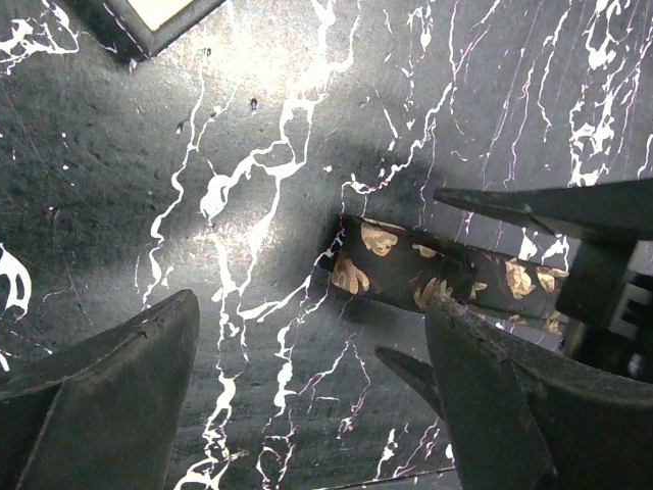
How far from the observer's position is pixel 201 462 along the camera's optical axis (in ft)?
0.80

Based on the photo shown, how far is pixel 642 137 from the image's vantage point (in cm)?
32.7

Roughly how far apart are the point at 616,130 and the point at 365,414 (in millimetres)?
263

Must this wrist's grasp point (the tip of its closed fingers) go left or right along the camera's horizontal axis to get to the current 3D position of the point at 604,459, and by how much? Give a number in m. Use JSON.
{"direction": "right", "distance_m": 0.042}

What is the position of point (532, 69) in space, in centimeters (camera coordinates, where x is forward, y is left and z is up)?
(26.0, -12.1, 10.3)

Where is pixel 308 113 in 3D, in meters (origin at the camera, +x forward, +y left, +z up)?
(0.208, 0.008, 0.062)

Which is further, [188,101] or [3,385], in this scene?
[188,101]

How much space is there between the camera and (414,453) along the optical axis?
327mm

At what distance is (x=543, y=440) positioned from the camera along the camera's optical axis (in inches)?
2.84

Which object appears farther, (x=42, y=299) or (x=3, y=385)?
(x=42, y=299)

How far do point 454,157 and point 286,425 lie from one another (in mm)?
186

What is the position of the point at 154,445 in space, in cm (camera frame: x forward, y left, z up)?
(10.7, 4.2, -5.0)

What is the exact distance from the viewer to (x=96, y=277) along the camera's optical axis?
0.19m

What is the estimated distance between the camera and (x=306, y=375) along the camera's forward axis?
0.26 m

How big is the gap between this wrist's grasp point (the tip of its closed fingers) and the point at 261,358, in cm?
10.5

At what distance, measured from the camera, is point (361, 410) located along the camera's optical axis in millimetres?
287

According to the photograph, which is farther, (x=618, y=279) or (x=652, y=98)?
(x=652, y=98)

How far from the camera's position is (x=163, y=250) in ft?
0.65

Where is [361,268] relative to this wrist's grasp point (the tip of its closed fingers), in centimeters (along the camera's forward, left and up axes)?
(7.5, -2.3, 0.7)

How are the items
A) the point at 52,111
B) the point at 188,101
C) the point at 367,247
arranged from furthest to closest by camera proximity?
1. the point at 367,247
2. the point at 188,101
3. the point at 52,111

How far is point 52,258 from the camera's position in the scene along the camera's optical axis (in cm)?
17.9

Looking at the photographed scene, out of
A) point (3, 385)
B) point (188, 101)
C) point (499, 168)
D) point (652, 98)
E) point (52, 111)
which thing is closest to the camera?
point (3, 385)

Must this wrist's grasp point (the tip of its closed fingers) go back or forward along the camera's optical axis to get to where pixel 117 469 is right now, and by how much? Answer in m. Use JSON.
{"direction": "back", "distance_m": 0.061}

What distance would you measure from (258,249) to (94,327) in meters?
0.08

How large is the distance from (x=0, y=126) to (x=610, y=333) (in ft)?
0.85

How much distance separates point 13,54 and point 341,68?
13.1cm
